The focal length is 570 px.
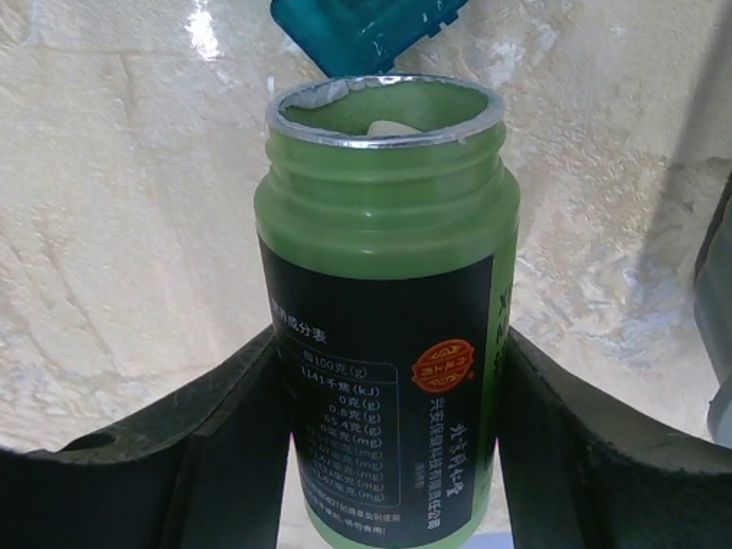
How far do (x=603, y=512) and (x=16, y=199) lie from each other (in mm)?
188

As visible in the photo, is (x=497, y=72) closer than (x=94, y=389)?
Yes

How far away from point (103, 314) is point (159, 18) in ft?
0.402

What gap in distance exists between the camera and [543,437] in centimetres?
9.1

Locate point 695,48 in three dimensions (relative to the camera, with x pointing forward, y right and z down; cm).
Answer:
(15.0, 9.2, -6.3)

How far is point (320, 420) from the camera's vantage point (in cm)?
11.3

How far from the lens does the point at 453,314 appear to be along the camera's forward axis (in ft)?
0.319

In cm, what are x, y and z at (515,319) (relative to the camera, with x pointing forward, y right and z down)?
(23.2, 6.2, 1.8)

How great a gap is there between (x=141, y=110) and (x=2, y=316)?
114 mm

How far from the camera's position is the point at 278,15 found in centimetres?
12.2

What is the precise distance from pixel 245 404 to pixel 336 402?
0.019 metres

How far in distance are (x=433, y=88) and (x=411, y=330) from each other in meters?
0.048

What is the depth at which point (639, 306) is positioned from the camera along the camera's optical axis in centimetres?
22.8

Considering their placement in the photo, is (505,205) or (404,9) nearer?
(505,205)

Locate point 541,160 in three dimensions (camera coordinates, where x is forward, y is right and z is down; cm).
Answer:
(17.6, 5.6, -3.6)

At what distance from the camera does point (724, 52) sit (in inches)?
5.95

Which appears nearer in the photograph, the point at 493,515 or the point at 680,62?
the point at 680,62

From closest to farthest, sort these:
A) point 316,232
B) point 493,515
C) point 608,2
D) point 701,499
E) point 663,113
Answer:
point 701,499 < point 316,232 < point 608,2 < point 663,113 < point 493,515

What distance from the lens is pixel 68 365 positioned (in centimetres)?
24.5

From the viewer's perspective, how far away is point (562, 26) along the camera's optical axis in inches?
5.76

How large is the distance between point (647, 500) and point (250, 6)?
0.138 m

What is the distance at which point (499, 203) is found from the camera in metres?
0.095

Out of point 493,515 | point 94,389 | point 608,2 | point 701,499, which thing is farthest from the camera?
point 493,515
